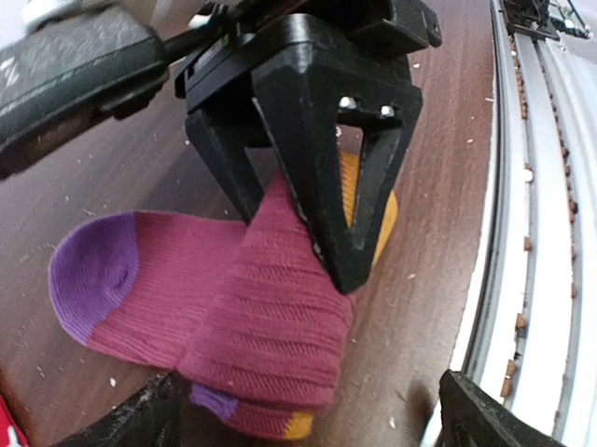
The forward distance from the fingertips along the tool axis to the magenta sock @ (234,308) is 0.9 centimeters.
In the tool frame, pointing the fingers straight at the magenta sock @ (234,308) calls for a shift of 2.3 centimeters to the left and 2.8 centimeters up.
